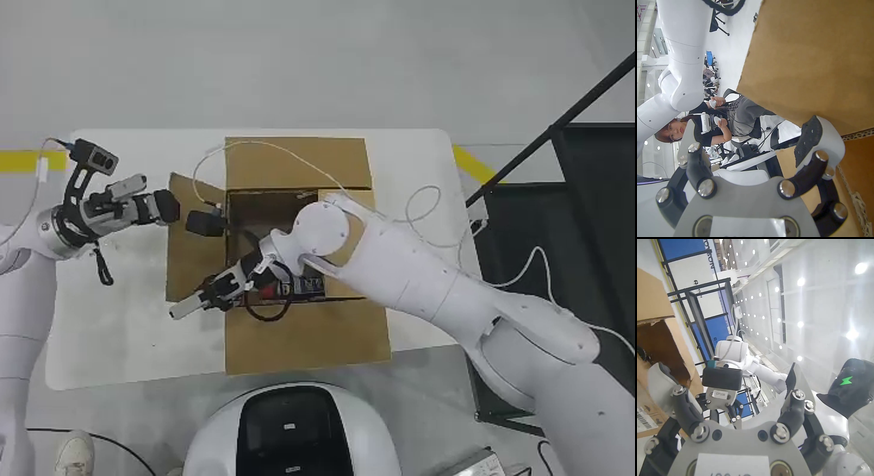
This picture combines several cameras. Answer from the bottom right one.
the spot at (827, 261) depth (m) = 3.60
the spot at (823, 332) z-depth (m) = 4.64
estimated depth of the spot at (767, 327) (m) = 6.46
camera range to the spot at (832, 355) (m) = 4.70
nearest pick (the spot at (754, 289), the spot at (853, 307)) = spot at (853, 307)
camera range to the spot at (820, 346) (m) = 4.95
